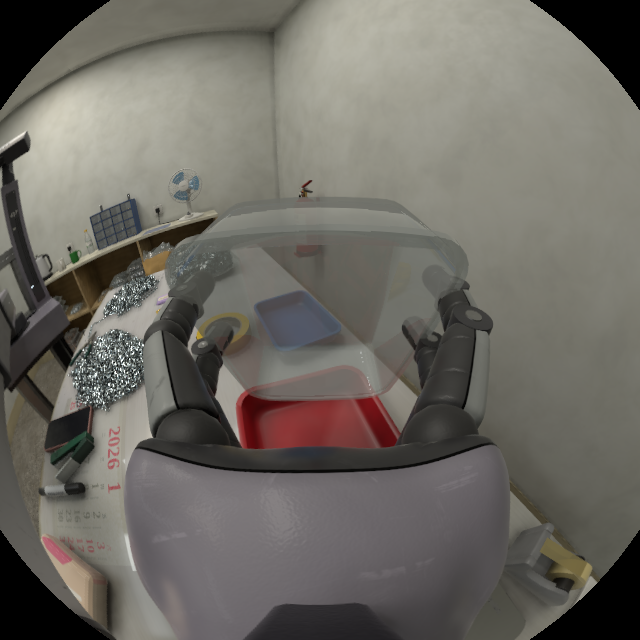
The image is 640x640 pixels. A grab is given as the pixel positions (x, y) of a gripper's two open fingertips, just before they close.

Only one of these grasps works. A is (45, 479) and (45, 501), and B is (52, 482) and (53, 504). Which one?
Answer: B

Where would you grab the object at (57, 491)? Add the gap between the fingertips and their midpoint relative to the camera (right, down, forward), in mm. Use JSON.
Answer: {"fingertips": [[57, 507], [58, 478]], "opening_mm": 58, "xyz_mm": [-430, 283, 109]}

